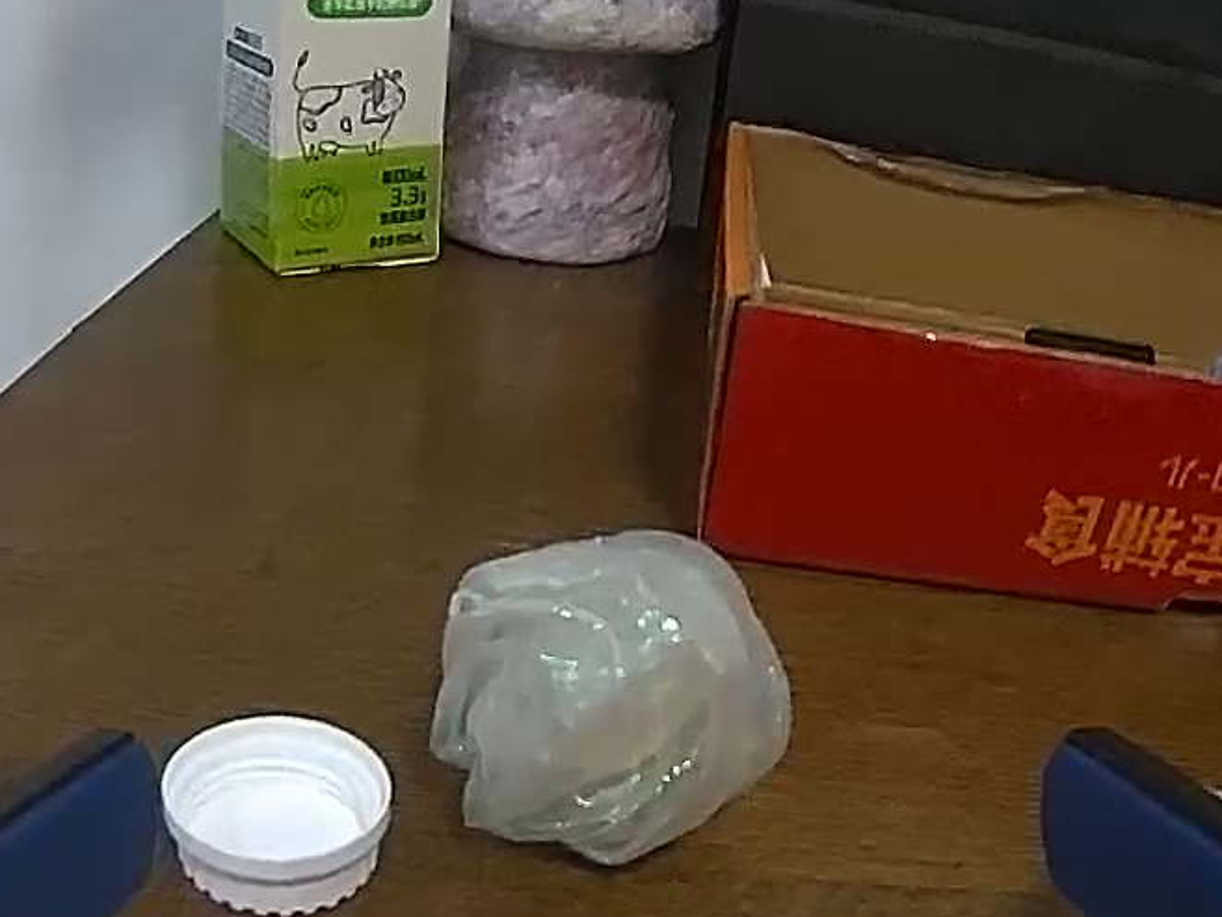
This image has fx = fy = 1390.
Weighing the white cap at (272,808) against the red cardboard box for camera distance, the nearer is the white cap.
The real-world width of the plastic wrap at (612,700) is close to 6.2 cm.
